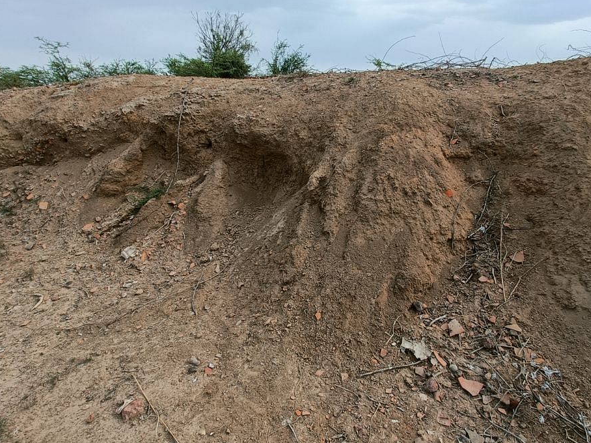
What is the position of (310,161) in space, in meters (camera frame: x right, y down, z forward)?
(0.15, -0.58, 3.58)

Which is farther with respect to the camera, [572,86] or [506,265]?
[572,86]

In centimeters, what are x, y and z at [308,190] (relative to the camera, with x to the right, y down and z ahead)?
(12, -27, 323)

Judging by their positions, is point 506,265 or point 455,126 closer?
point 506,265

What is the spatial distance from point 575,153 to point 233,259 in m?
2.90

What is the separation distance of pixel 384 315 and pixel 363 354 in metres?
0.30

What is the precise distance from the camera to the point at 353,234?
9.37 ft

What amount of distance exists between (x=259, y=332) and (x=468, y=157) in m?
2.21

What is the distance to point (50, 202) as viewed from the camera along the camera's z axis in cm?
493

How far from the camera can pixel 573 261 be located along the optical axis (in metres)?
2.37

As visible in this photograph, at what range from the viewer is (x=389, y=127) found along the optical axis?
323 centimetres

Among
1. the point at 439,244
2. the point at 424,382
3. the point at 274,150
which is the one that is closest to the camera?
the point at 424,382

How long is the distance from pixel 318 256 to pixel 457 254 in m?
1.05

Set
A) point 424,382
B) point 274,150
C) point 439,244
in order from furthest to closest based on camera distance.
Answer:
1. point 274,150
2. point 439,244
3. point 424,382

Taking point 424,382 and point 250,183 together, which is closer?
point 424,382

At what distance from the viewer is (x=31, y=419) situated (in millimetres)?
2430

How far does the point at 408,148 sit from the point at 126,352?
106 inches

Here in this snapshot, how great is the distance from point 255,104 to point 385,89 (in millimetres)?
1549

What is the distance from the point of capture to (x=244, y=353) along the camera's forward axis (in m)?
2.61

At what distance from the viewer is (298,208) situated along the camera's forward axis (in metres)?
3.30

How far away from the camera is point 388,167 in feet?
9.80

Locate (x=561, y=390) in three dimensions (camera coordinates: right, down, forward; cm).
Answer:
(150, 95, 203)

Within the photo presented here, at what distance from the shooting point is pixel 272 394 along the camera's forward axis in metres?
2.32
